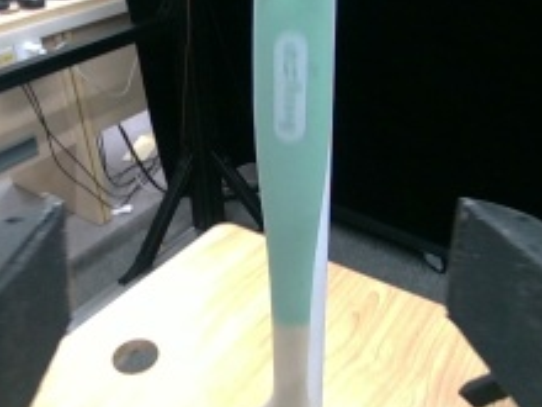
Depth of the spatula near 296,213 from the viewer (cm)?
Depth: 14.6 centimetres.
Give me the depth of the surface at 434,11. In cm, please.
Maybe 125.0 centimetres.
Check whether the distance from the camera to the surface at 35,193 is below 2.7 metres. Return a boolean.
True
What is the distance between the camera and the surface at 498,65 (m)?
I'd estimate 1.245 metres.
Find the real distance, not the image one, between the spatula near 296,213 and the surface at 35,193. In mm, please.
Somewhere around 2109 millimetres.
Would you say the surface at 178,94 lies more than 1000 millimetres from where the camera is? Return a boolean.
True
